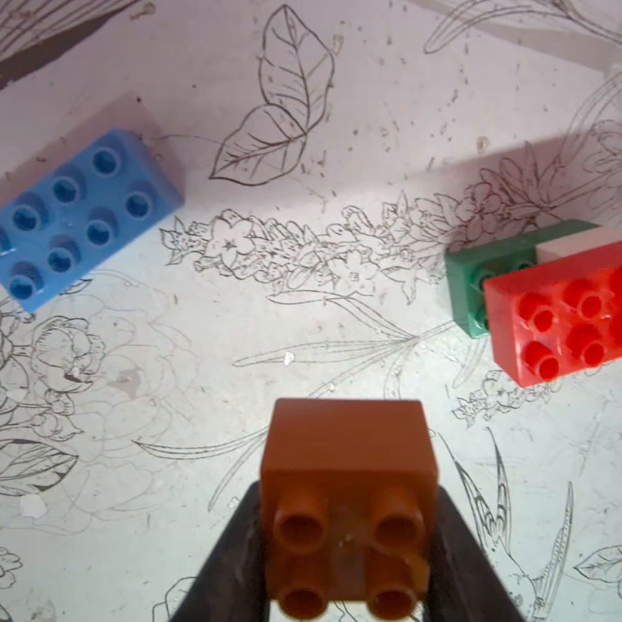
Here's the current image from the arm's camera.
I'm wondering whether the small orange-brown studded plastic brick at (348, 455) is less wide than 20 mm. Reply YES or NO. NO
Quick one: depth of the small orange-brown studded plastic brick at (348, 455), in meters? 0.076 m
